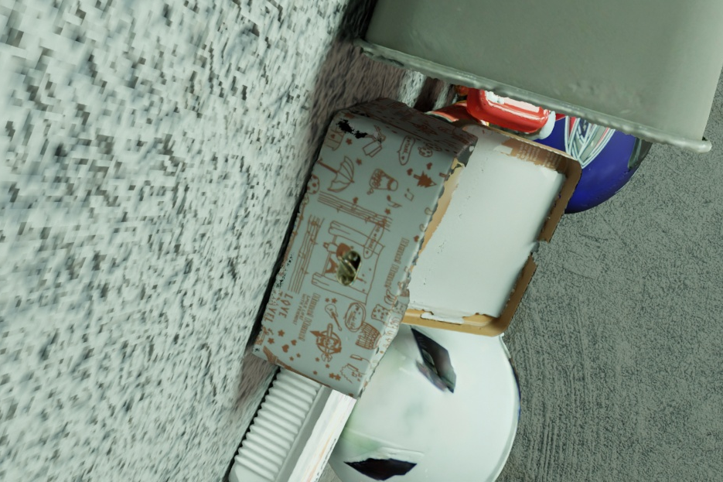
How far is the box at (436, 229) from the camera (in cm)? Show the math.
Edge pixels: (452, 123), (352, 398)
Real size ≈ 21.9 cm
Size in pixels = √((452 - 352)² + (398 - 123)²) = 293 px
Focal length ≈ 710 px
Depth = focal length · real size / size in pixels = 710 · 21.9 / 293 = 53.1 cm
